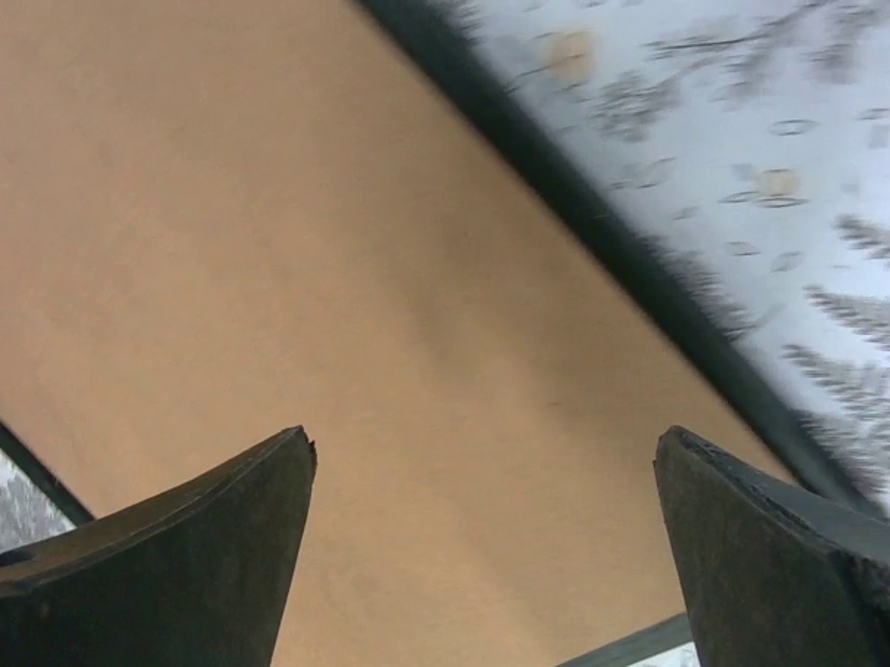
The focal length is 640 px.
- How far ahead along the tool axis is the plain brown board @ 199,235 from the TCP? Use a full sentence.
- Ignoring sideways offset, the plain brown board @ 199,235 is ahead of the fingertips along the tool axis by 11.6 centimetres.
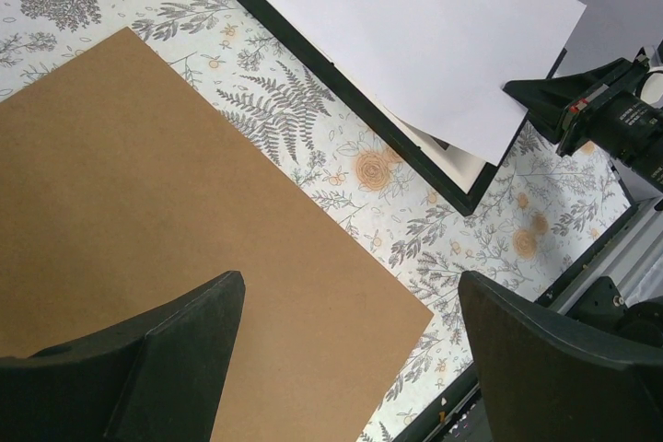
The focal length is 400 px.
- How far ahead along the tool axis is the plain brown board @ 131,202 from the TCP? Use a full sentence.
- Ignoring sideways offset, the plain brown board @ 131,202 is ahead of the fingertips along the tool axis by 14.2 centimetres.
